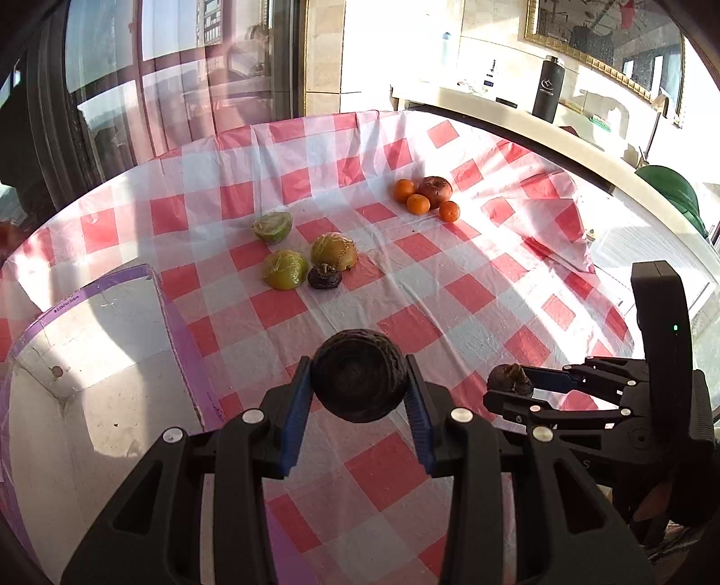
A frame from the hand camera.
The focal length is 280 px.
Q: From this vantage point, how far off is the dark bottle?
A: ~45.4 cm
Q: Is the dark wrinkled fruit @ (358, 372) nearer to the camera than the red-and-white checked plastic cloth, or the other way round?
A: the dark wrinkled fruit
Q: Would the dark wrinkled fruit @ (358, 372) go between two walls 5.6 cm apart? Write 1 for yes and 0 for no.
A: 1
